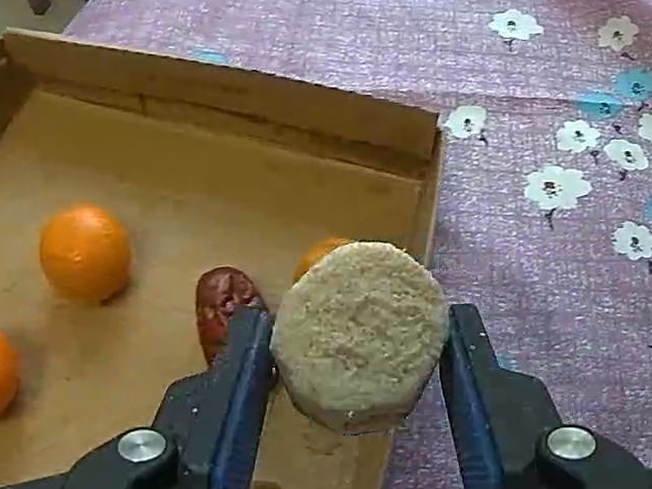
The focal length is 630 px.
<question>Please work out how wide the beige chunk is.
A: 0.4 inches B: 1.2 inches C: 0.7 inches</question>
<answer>B</answer>
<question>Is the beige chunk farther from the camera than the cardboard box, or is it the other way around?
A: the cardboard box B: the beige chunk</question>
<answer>A</answer>
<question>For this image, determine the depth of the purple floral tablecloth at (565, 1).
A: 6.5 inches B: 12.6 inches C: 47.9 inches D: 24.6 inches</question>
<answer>B</answer>
